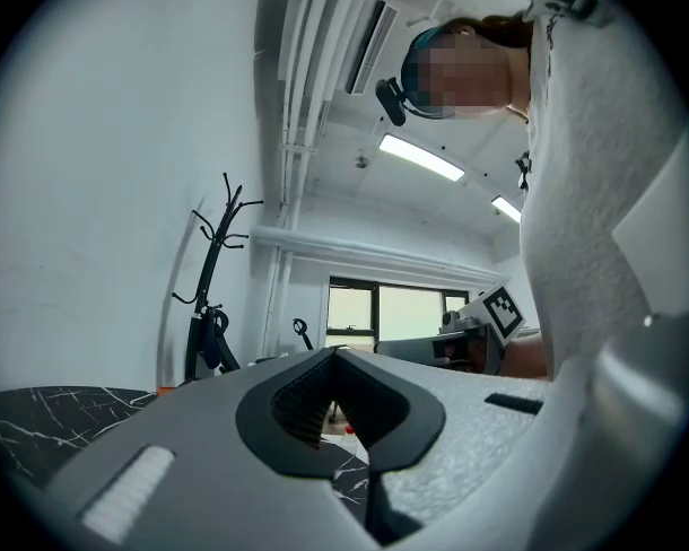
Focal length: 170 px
Estimate the true distance between the surface at (200, 368) and the surface at (331, 332). Answer in a sentence.
The actual distance between the surface at (200, 368) and the surface at (331, 332) is close to 6.9 ft.
Estimate the true distance between the surface at (403, 233) and the surface at (272, 201). Answer in a sentence.
The actual distance between the surface at (403, 233) and the surface at (272, 201) is close to 7.9 ft.
Estimate the true distance between the surface at (490, 261) and the surface at (345, 265). Answer in a sentence.
The actual distance between the surface at (490, 261) and the surface at (345, 265) is close to 13.8 ft.
Tell me the distance from the viewpoint to the surface at (272, 201). Answer in a sentence.
The surface at (272, 201) has a depth from the camera of 7.9 ft.
Can you tell me which is farther away, the surface at (403, 233) or the surface at (331, 332)? Answer in a sentence.
Comparing the surface at (403, 233) with the surface at (331, 332), the object at greater depth is the surface at (403, 233).
